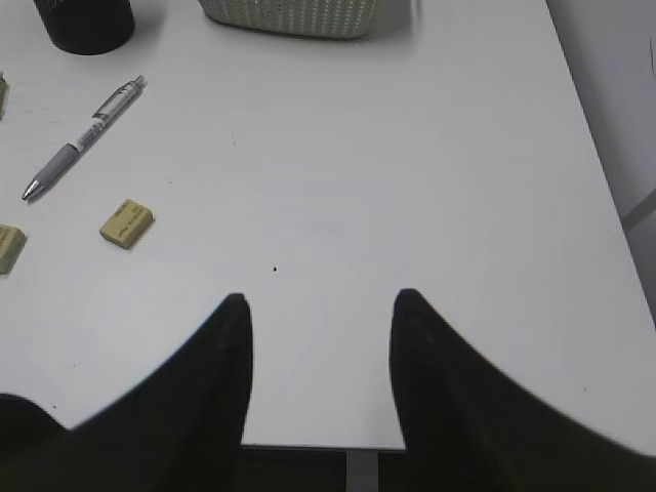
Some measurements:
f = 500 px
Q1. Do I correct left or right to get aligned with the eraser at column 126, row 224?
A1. left

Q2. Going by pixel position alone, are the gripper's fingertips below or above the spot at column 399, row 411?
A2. above

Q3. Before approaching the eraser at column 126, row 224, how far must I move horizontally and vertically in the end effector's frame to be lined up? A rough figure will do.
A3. 13 centimetres left and 7 centimetres down

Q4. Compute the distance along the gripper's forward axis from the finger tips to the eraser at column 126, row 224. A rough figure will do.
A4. 22 centimetres

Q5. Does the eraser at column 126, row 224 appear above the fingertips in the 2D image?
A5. yes

